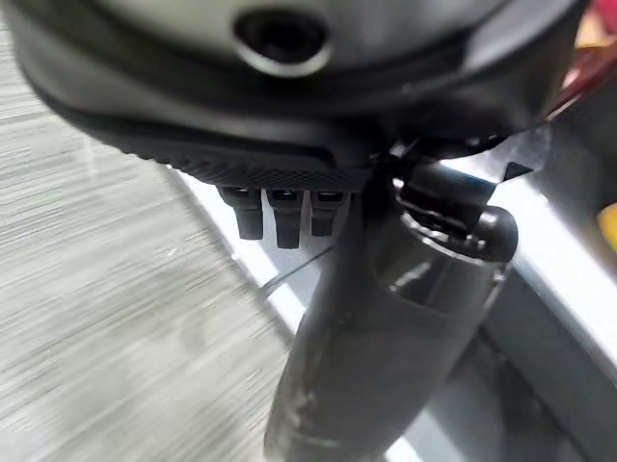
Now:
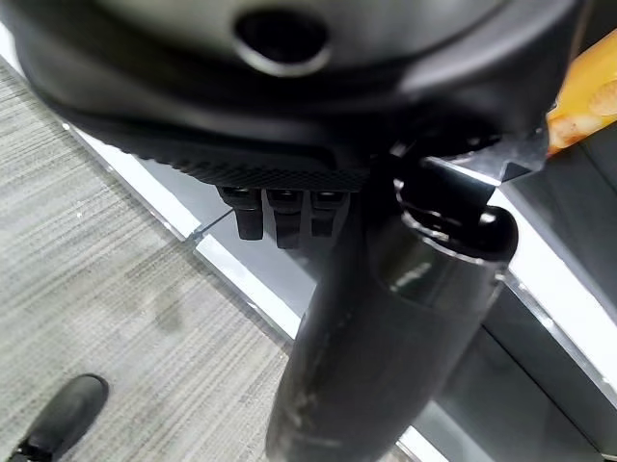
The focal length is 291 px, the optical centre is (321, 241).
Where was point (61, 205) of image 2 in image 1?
[156, 244]
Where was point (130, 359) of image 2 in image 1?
[182, 405]
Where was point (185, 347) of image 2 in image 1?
[235, 402]
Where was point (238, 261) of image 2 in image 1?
hidden
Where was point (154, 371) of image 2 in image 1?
[202, 423]
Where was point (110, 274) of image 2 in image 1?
[182, 314]
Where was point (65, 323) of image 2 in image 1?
[133, 356]
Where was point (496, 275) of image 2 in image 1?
on the gripper
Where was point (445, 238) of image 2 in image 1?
on the gripper
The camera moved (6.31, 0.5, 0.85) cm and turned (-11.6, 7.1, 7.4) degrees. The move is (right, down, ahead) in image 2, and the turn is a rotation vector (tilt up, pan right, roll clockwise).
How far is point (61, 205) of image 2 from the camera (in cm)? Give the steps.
Match in image 1: (156, 244)
Lens distortion: small
Without the rotation = (156, 244) rotated by (11.6, -7.1, -7.4) degrees = (100, 208)
Disparity in x = 100 - 61 = 39 px
Pixels from centre = 100 - 321 = -221 px
Depth = (focal length · move right - pixels from centre · move ahead) / disparity = (291 · 6.31 - (-221) · 0.85) / 39 = (1836.21 - (-187.85)) / 39 = 2024.06 / 39 = 51.9 cm
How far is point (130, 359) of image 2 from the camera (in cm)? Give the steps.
Match in image 1: (182, 405)
Lens distortion: small
Without the rotation = (182, 405) rotated by (11.6, -7.1, -7.4) degrees = (169, 360)
Disparity in x = 169 - 130 = 39 px
Pixels from centre = 169 - 321 = -152 px
Depth = (focal length · move right - pixels from centre · move ahead) / disparity = (291 · 6.31 - (-152) · 0.85) / 39 = (1836.21 - (-129.2)) / 39 = 1965.41 / 39 = 50.4 cm
